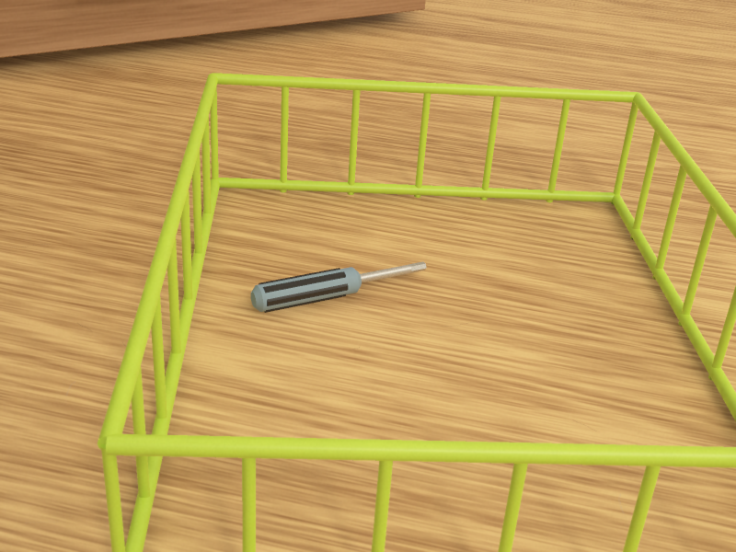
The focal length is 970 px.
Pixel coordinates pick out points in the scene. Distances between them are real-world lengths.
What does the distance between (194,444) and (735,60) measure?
2.712 feet

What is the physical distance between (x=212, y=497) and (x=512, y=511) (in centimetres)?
13.5

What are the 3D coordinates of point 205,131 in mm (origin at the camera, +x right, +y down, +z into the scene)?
(-96, -86, 578)

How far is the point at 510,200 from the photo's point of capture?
0.668 m

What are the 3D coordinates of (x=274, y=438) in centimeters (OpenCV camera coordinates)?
(-3.1, 5.3, 32.0)

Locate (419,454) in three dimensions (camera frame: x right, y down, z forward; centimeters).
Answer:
(1.7, 5.8, 32.0)

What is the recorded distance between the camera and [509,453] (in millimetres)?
322

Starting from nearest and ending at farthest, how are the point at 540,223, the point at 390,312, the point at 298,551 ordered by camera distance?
the point at 298,551, the point at 390,312, the point at 540,223

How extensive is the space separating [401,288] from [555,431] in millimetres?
140

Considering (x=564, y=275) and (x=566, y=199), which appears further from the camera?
(x=566, y=199)

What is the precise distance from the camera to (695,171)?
0.529 meters

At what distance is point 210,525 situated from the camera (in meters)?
0.393

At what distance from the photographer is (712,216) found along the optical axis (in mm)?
508

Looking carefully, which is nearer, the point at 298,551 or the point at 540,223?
the point at 298,551

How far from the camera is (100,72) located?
0.834m

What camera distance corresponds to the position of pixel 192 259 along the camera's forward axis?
1.835 feet

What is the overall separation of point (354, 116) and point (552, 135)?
8.28 inches

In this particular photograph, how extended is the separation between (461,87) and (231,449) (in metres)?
0.369

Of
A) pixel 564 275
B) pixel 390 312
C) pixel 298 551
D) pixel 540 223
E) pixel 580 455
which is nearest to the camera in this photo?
pixel 580 455

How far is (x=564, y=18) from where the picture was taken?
106.4cm

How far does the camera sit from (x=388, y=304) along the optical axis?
1.783 ft

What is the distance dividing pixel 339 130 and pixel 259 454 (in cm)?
47.1

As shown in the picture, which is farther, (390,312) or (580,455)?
(390,312)
